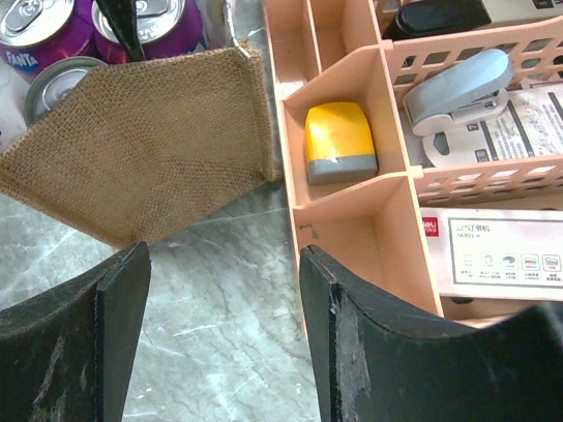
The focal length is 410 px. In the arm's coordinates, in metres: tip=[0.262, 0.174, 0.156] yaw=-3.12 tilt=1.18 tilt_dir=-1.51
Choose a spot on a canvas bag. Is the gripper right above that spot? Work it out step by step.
Canvas bag: pixel (154, 143)
Spot straight below the gripper: (256, 285)
Error right in the picture ≈ -0.044 m
Error up in the picture ≈ 0.062 m
Picture right, in the arm's axes = (cos(yaw), sin(yaw)) = (cos(-3.12), sin(-3.12)) = (-1.000, -0.022)
Picture up, in the arm's axes = (-sin(yaw), cos(yaw)) = (0.022, -1.000)
Move = error right × picture right + error up × picture up = -0.044 × (-1.000, -0.022) + 0.062 × (0.022, -1.000) = (0.045, -0.061) m
New position = tip + move = (0.262, 0.174) + (0.045, -0.061) = (0.307, 0.113) m
Distance to move = √(0.045² + (-0.061)²) = 0.076 m
Lined up (within 0.02 m)? 0.076 ≥ 0.02, so no
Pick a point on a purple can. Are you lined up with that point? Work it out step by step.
Purple can: pixel (37, 18)
Spot straight below the gripper: (256, 285)
Error right in the picture ≈ -0.118 m
Error up in the picture ≈ 0.144 m
Picture right, in the arm's axes = (cos(yaw), sin(yaw)) = (cos(-3.12), sin(-3.12)) = (-1.000, -0.022)
Picture up, in the arm's axes = (-sin(yaw), cos(yaw)) = (0.022, -1.000)
Move = error right × picture right + error up × picture up = -0.118 × (-1.000, -0.022) + 0.144 × (0.022, -1.000) = (0.121, -0.141) m
New position = tip + move = (0.262, 0.174) + (0.121, -0.141) = (0.383, 0.033) m
Distance to move = √(0.121² + (-0.141)²) = 0.186 m
Lined up (within 0.02 m)? 0.186 ≥ 0.02, so no
